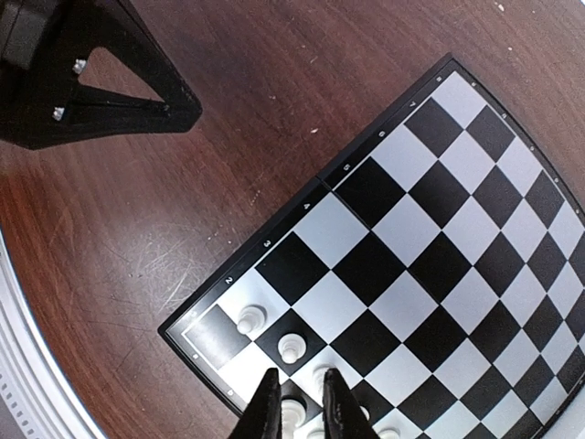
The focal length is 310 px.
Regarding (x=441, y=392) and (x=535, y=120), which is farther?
(x=535, y=120)

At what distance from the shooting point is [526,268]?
168 millimetres

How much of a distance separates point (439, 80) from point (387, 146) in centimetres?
6.8

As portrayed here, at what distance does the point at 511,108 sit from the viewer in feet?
0.646

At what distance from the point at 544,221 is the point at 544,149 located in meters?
0.067

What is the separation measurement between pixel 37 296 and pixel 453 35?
424 mm

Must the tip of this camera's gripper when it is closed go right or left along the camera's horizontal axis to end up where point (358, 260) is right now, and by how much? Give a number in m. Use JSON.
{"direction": "right", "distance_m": 0.034}

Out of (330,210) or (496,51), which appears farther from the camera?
(496,51)

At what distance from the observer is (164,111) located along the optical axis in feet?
0.413

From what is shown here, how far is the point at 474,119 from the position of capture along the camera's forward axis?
0.181 meters

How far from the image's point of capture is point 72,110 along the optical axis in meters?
0.097

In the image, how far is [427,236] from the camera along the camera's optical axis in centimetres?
17.5

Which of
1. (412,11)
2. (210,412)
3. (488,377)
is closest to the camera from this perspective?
(488,377)

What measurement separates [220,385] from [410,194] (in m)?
0.166

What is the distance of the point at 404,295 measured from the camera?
0.172 metres

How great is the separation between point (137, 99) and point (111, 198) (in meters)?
0.114

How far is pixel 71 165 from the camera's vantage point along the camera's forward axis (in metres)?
0.211

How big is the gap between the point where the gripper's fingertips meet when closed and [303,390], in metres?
0.091

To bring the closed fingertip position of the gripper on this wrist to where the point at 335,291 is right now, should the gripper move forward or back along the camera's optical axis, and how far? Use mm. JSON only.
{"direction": "forward", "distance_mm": 82}

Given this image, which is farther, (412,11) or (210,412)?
(412,11)

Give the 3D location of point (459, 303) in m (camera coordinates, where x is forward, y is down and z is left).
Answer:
(0.169, 0.053, -0.100)

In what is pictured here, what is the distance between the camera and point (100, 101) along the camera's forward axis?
0.111 metres

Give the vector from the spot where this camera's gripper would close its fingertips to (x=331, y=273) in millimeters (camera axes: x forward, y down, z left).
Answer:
(83, -22, -18)

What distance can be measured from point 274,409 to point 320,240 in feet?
0.375

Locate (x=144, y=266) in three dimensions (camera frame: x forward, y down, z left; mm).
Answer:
(198, 35, 107)

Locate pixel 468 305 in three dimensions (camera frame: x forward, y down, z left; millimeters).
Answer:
(168, 55, -107)

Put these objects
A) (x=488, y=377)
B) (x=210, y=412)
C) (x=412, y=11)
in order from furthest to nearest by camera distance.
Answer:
(x=412, y=11) → (x=210, y=412) → (x=488, y=377)
